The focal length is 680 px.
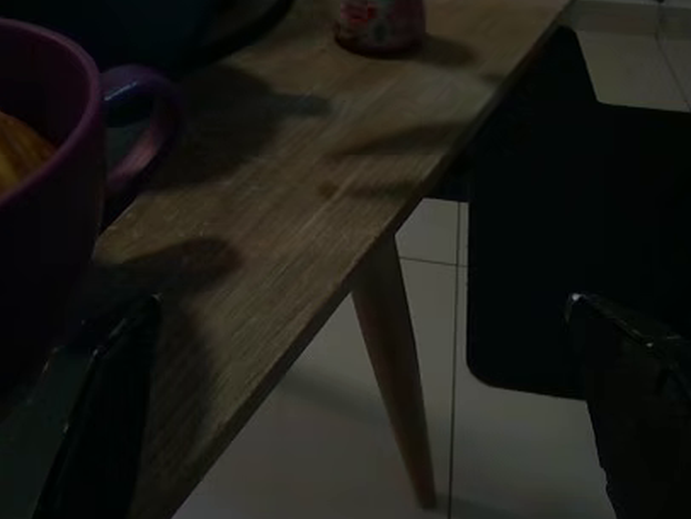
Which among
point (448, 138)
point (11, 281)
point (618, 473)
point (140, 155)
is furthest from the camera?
point (448, 138)

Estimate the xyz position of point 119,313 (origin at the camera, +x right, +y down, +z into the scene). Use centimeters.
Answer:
(-3.2, 0.8, 9.6)

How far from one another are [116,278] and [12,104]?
0.181 ft

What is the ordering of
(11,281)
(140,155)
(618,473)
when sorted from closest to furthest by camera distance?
(618,473) → (11,281) → (140,155)

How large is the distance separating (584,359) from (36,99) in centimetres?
14.2

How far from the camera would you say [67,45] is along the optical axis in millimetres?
158

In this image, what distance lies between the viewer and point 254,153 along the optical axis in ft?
0.796

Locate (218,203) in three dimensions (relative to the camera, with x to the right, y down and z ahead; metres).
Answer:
(-0.041, -0.018, 0.222)

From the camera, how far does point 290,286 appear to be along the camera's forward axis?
0.640ft

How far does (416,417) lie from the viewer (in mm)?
709

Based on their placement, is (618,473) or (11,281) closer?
(618,473)

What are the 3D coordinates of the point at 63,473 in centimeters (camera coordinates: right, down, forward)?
(-2.8, 2.1, 6.7)

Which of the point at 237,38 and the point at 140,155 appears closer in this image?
the point at 140,155

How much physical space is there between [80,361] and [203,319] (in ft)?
0.347

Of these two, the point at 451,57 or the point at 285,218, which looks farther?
the point at 451,57

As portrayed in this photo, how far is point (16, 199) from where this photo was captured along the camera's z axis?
11.9 centimetres

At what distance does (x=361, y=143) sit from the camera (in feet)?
0.817

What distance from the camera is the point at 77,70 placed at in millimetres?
156

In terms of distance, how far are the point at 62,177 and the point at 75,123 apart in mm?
37

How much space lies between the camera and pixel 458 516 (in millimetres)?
932

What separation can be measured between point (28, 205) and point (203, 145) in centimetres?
12.8

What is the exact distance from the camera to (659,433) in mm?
81

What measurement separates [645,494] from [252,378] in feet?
0.344
